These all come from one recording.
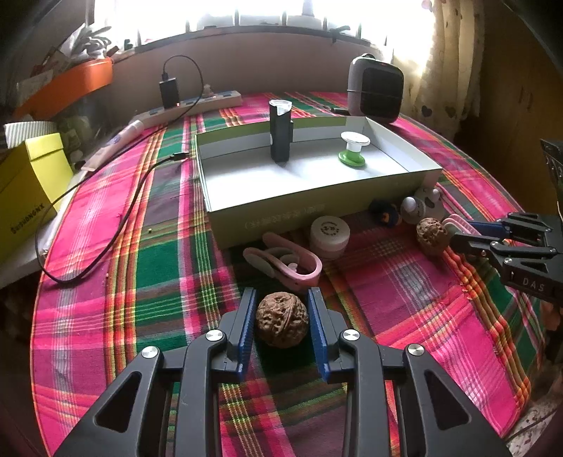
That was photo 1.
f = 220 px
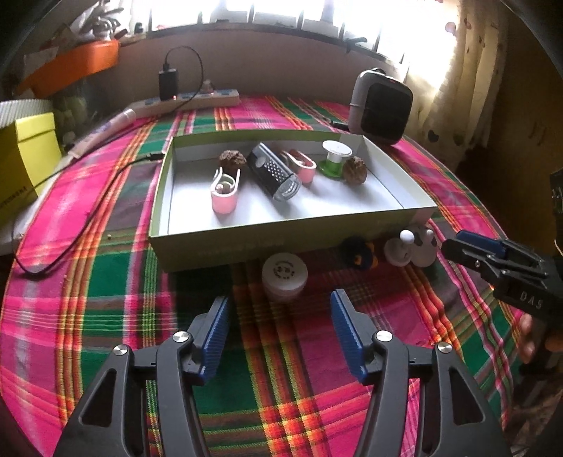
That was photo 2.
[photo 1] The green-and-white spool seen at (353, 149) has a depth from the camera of 22.2 cm.
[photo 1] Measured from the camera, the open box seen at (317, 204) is 15.1 cm away.
